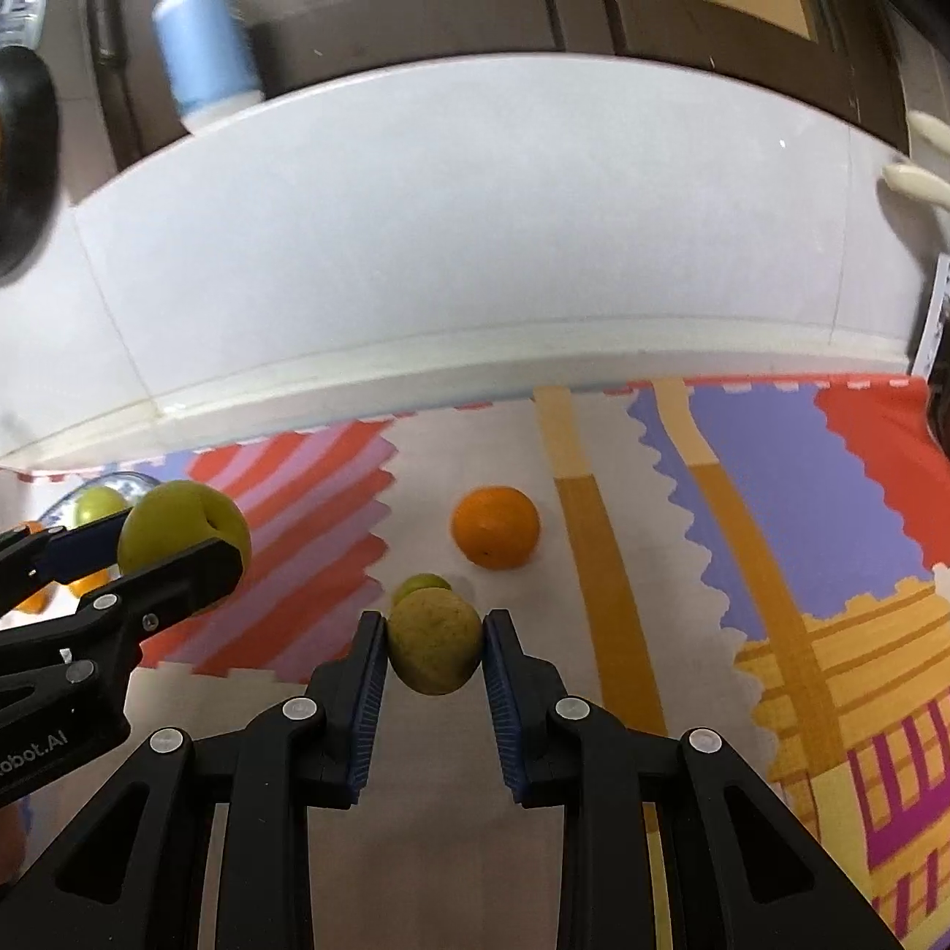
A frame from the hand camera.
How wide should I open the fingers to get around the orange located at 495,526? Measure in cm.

approx. 4.3 centimeters

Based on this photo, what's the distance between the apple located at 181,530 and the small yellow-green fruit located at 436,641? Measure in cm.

approx. 8.7 centimeters

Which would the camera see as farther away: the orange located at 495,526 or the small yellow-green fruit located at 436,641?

the orange

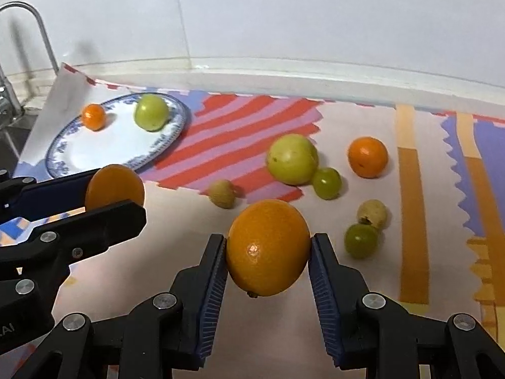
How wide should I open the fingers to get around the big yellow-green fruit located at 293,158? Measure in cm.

approx. 5.0 centimeters

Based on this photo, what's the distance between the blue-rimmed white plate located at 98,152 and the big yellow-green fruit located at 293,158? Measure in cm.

approx. 27.4 centimeters

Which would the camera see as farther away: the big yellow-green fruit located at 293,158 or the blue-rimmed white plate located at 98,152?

the blue-rimmed white plate

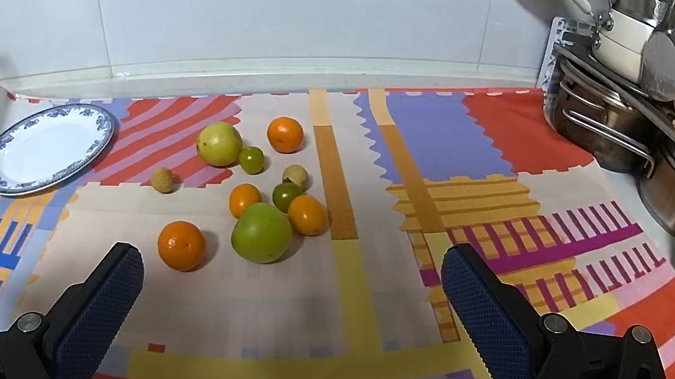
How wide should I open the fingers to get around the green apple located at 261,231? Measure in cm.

approx. 4.7 centimeters

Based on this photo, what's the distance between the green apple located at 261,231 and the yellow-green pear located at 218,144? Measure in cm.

approx. 13.7 centimeters

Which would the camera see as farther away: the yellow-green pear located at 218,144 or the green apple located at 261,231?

the yellow-green pear

